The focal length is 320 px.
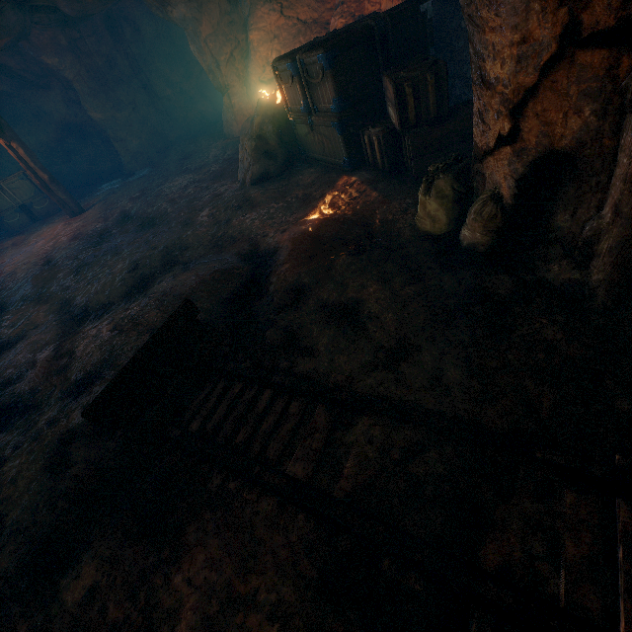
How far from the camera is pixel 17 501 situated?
9.20 feet

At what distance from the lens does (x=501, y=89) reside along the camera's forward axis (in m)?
2.25

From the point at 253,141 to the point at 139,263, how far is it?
3.59 m

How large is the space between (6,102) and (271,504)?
67.3ft

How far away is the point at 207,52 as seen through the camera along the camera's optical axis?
9.66m

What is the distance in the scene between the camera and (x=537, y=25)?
1.81 metres

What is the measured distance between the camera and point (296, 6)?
27.7 ft

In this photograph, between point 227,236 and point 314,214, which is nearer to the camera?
point 314,214

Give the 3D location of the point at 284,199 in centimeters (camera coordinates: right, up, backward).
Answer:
(-57, 213, -581)

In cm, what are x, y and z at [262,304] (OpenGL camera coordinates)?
(-65, 14, -380)

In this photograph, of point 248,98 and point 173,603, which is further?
point 248,98

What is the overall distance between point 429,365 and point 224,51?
38.0ft

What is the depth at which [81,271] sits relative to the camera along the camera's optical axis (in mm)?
6930

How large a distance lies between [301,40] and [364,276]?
8.94 meters

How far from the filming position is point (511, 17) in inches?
75.3

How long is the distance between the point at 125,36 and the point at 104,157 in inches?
203

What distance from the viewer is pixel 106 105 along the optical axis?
12.6 metres

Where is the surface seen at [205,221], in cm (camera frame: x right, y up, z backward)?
(-225, 193, -647)

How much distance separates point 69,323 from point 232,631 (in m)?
5.47

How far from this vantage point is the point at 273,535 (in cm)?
197

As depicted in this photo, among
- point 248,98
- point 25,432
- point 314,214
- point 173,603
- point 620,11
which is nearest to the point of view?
point 620,11

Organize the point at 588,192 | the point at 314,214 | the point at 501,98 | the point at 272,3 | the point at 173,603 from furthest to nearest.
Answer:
the point at 272,3 → the point at 314,214 → the point at 501,98 → the point at 588,192 → the point at 173,603

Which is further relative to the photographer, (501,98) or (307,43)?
(307,43)
